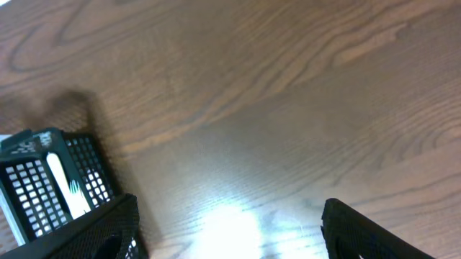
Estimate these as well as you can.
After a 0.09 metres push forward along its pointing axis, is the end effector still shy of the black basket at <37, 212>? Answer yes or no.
Yes
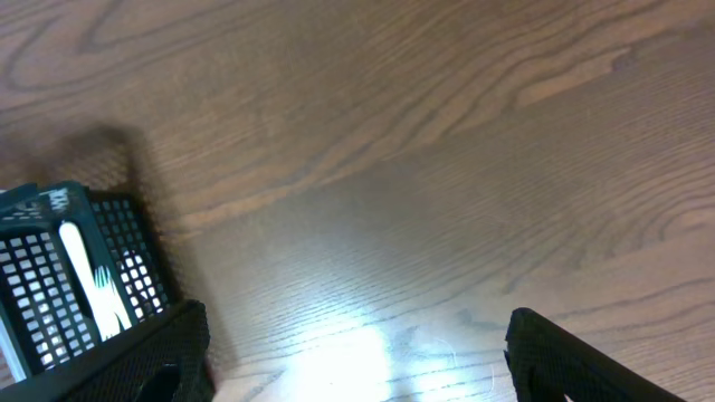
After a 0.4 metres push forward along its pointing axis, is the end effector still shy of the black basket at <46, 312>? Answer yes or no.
No
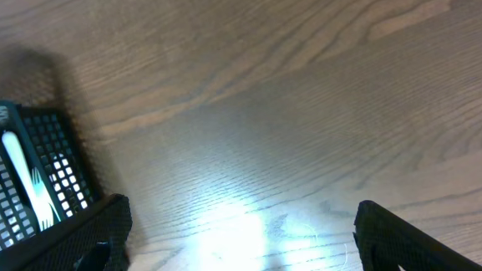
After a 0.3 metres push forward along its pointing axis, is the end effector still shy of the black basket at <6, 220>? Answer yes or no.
No
